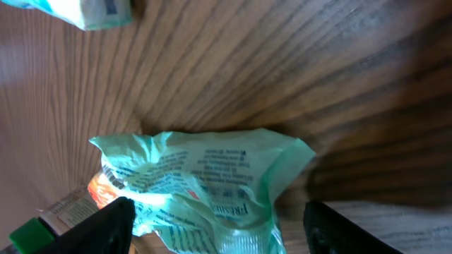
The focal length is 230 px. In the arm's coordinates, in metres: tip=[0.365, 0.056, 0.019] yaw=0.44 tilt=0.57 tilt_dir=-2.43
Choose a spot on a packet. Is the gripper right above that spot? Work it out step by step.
Packet: pixel (205, 180)
Going straight down, the gripper lands at: (223, 210)
Offset right in the picture ~ -0.011 m
Offset up in the picture ~ 0.007 m
Picture right, in the arm's axes = (cos(yaw), sin(yaw)) = (cos(0.44), sin(0.44)) = (0.905, 0.426)
Picture up, in the arm's axes = (-sin(yaw), cos(yaw)) = (-0.426, 0.905)
Move = offset right * picture right + offset up * picture up = -0.011 * (0.905, 0.426) + 0.007 * (-0.426, 0.905) = (-0.013, 0.002) m
New position = tip + move = (0.365, 0.056) + (-0.013, 0.002) = (0.352, 0.058) m
Distance to move = sqrt((-0.013)**2 + 0.002**2) = 0.013 m
Lined up (within 0.02 m)? 0.013 < 0.02, so yes
